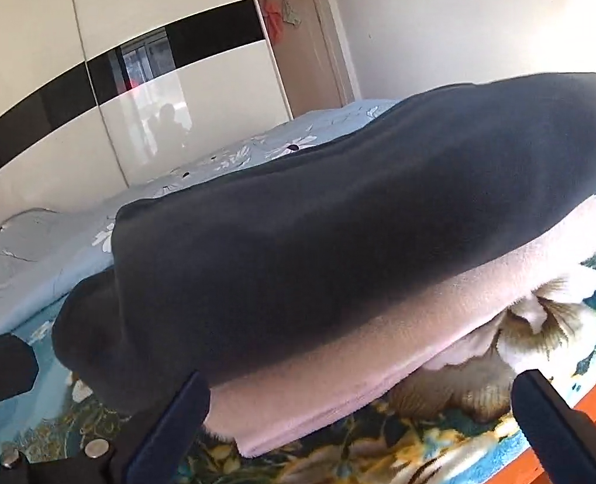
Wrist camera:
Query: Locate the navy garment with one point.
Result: 360,218
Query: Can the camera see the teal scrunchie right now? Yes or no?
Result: No.
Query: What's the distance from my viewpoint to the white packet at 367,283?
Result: Not in the image.
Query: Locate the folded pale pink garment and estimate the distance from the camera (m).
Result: 360,370, 0.23 meters
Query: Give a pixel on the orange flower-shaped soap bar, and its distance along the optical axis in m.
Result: No orange flower-shaped soap bar visible.
